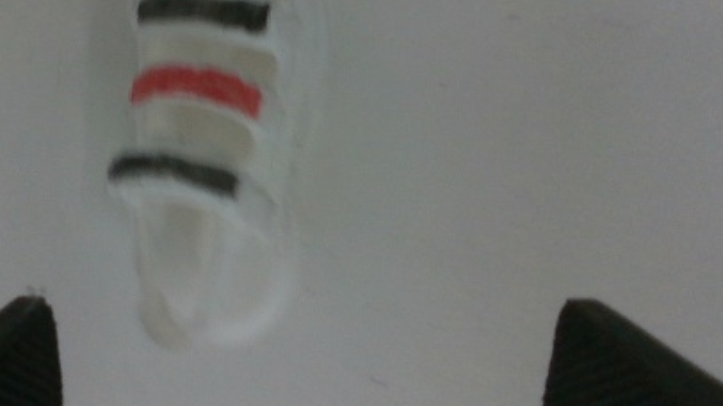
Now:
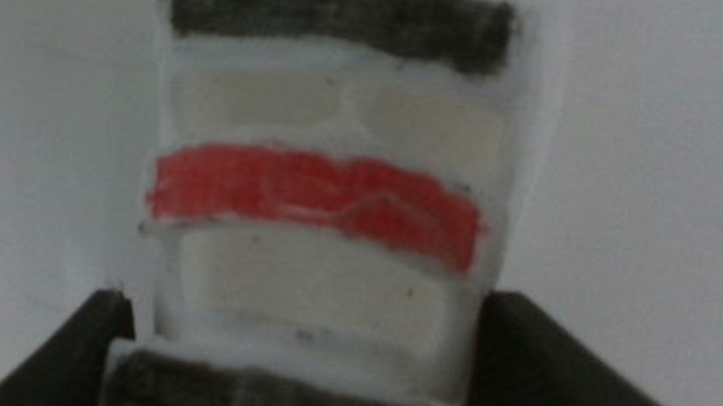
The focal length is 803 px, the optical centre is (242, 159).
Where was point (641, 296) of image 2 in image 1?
[366, 176]
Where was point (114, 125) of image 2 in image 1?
[123, 96]
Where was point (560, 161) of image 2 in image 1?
[325, 110]
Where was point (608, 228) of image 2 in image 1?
[348, 143]
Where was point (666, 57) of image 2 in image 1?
[366, 59]
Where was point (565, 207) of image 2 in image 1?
[329, 132]
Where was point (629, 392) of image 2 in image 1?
on the gripper
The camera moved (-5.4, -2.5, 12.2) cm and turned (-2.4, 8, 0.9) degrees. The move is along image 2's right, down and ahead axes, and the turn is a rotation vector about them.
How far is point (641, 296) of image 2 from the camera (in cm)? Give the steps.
Same point in image 1: (366, 176)
Lens distortion: small
Without the rotation = (366, 176) rotated by (2.4, -8, -0.9) degrees = (253, 141)
Disparity in x = 253 - 641 = -388 px
Pixels from centre = 253 - 242 = 11 px
Depth = (focal length * move right - pixels from centre * move ahead) / disparity = (803 * (-5.4) - 11 * 12.2) / (-388) = (-4336.2 - 134.2) / (-388) = -4470.4 / (-388) = 11.5 cm
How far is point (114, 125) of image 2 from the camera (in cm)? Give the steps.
Same point in image 1: (123, 96)
Lens distortion: small
Without the rotation = (123, 96) rotated by (2.4, -8, -0.9) degrees = (3, 62)
Disparity in x = 3 - 114 = -111 px
Pixels from centre = 3 - 242 = -239 px
Depth = (focal length * move right - pixels from centre * move ahead) / disparity = (803 * (-5.4) - (-239) * 12.2) / (-111) = (-4336.2 - (-2915.8)) / (-111) = -1420.4 / (-111) = 12.8 cm
